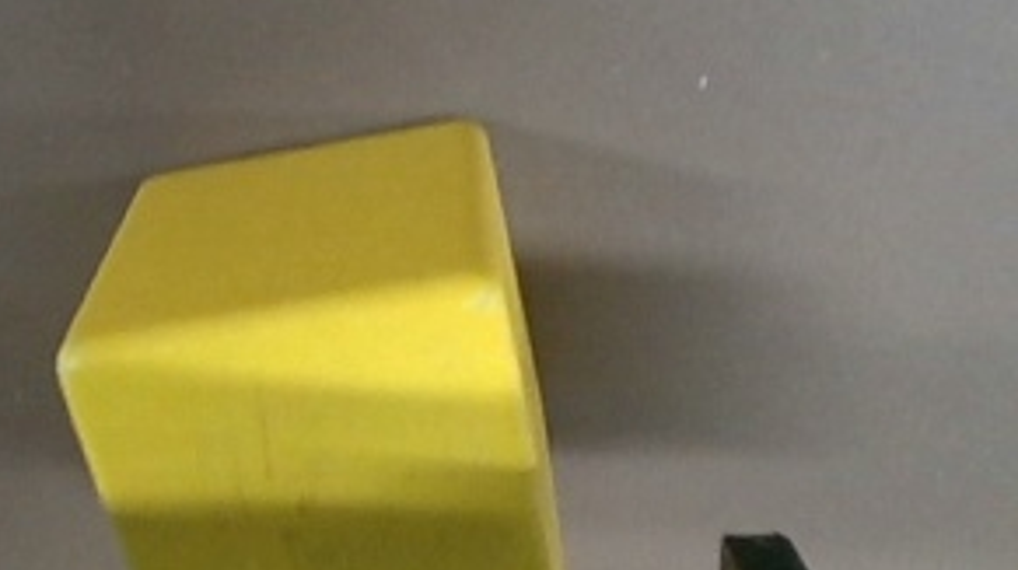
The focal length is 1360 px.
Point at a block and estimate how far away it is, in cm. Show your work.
Pixel: (313, 414)
Edges: (86, 459), (537, 377)
Size in pixels = √((537 - 86)² + (459 - 377)²) = 458 px
True size ≈ 4.9 cm
Depth = focal length · true size / size in pixels = 1360 · 4.9 / 458 = 14.6 cm
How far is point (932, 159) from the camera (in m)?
0.186
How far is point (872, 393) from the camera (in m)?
0.198
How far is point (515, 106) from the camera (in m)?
0.185
